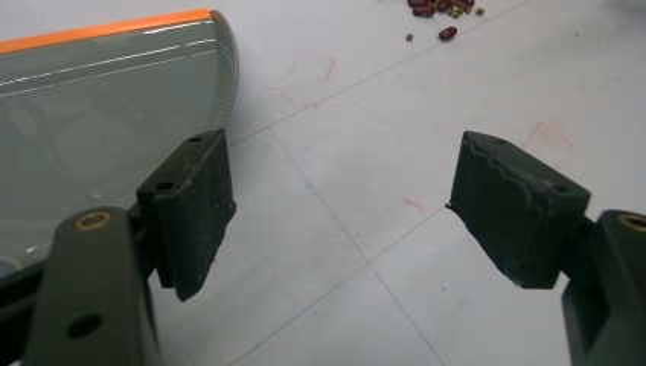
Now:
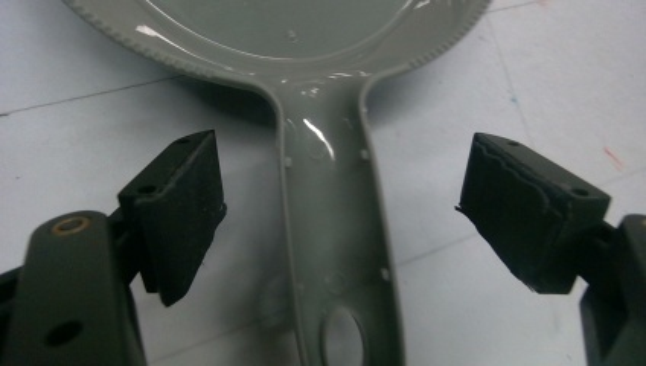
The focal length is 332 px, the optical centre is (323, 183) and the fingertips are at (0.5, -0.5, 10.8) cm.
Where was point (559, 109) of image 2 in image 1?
[353, 179]
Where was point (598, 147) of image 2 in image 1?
[396, 199]
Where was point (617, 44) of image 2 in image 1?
[389, 116]
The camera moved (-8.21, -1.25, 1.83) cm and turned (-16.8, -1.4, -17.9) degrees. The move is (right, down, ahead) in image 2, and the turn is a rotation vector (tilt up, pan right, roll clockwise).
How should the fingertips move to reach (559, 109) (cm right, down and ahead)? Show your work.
Match in image 1: (353, 179)
Lens distortion: small
Corrected for the turn = (353, 179) rotated by (16.8, 1.4, 17.9) degrees = (378, 91)
Parallax in x = 378 - 559 = -181 px
Pixels from centre = 378 - 323 = 55 px
Depth = (focal length * move right - pixels from centre * move ahead) / parallax = (332 * (-8.21) - 55 * 1.83) / (-181) = (-2725.72 - 100.65) / (-181) = -2826.37 / (-181) = 15.6 cm
Right of the camera ~ 11.3 cm
Down from the camera ~ -3.5 cm
Offset = (right, down, depth) - fingertips = (11.3, -3.5, 15.6) - (0.5, -0.5, 10.8) = (10.8, -3.0, 4.8) cm
Between the fingers? no
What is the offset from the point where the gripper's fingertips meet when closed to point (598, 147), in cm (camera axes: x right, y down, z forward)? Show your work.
Match in image 1: (396, 199)
Lens distortion: small
Corrected for the turn = (396, 199) rotated by (16.8, 1.4, 17.9) degrees = (413, 125)
Parallax in x = 413 - 598 = -185 px
Pixels from centre = 413 - 323 = 90 px
Depth = (focal length * move right - pixels from centre * move ahead) / parallax = (332 * (-8.21) - 90 * 1.83) / (-185) = (-2725.72 - 164.7) / (-185) = -2890.42 / (-185) = 15.6 cm
Right of the camera ~ 13.1 cm
Down from the camera ~ -1.7 cm
Offset = (right, down, depth) - fingertips = (13.1, -1.7, 15.6) - (0.5, -0.5, 10.8) = (12.6, -1.2, 4.8) cm
Between the fingers? no
